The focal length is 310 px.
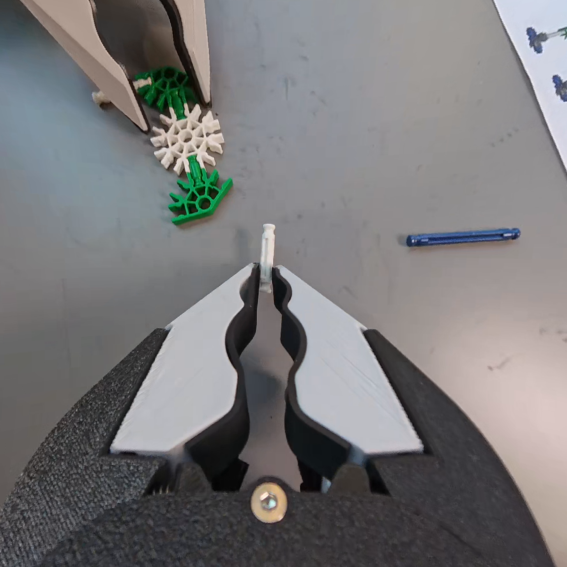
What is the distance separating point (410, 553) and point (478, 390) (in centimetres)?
13.9

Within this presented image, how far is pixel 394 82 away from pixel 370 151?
4.3 cm

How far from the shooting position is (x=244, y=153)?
0.175m

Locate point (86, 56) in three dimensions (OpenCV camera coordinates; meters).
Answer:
(-0.085, -0.097, 0.138)

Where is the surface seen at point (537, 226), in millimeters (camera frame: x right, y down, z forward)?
(132, -28, 173)

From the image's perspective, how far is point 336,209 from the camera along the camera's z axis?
6.76 inches

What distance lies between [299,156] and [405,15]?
0.336ft

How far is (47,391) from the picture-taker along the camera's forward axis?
0.151 metres

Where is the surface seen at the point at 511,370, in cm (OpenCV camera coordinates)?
(11.4, 4.4, 16.0)

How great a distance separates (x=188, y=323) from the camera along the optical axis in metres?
0.097

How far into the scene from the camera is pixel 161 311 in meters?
0.160

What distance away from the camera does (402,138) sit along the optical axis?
17.9 cm

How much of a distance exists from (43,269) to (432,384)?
0.613 feet

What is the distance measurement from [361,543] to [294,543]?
1.0 cm

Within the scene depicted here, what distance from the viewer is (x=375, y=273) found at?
0.167 m

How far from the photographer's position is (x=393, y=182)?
0.574ft

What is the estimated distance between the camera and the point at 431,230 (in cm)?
17.1
